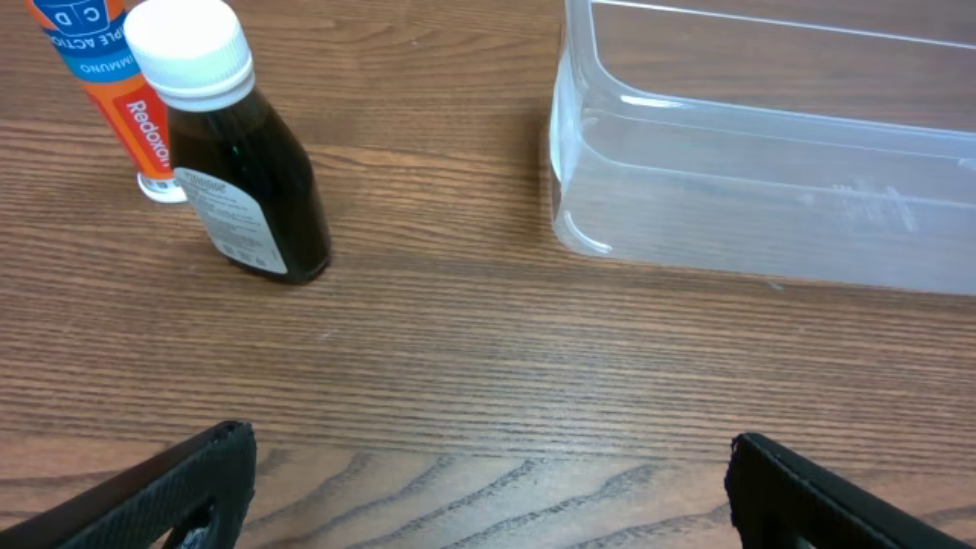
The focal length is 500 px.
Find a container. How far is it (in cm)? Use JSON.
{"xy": [801, 96], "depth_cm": 34.2}
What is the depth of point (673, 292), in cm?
24.0
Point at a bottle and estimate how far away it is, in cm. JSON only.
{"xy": [241, 165], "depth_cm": 16.4}
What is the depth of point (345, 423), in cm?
19.0
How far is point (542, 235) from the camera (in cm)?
25.1
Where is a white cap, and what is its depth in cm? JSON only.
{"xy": [185, 35], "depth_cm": 13.6}
